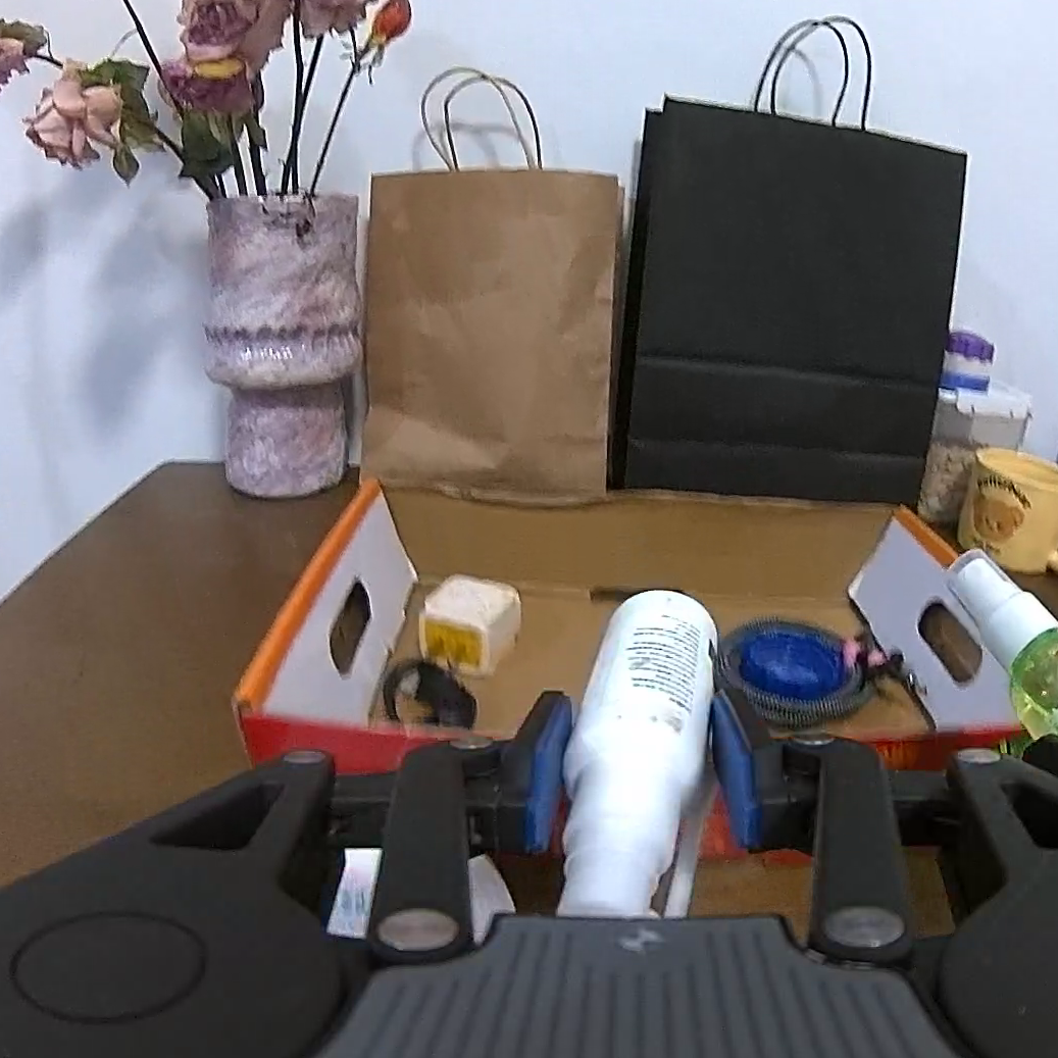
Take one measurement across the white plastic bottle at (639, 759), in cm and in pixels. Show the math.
True size ≈ 2.2 cm
Endpoints: (571, 739), (699, 778)
Size in the image = sqrt((699 - 571)^2 + (778 - 739)^2) = 134 px
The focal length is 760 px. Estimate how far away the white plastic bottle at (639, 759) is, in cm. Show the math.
Depth = focal length * true size / size in the image = 760 * 2.2 / 134 = 12.5 cm
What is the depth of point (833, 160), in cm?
52.3
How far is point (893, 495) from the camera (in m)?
0.624
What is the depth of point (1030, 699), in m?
0.191
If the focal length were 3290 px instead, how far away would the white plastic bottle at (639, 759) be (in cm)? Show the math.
Depth = focal length * true size / size in the image = 3290 * 2.2 / 134 = 54.0 cm
